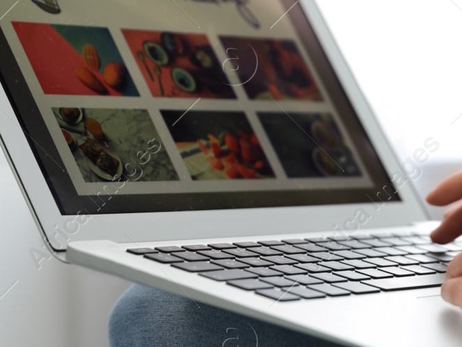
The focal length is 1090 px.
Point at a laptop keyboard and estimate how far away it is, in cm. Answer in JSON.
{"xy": [315, 264], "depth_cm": 60.6}
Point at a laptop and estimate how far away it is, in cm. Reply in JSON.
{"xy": [192, 122], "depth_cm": 72.2}
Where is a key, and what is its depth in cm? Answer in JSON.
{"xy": [409, 282], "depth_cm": 58.8}
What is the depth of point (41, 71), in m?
0.671
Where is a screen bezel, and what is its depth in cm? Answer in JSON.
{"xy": [17, 140], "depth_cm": 63.8}
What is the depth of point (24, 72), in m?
0.661
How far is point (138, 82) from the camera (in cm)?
71.2
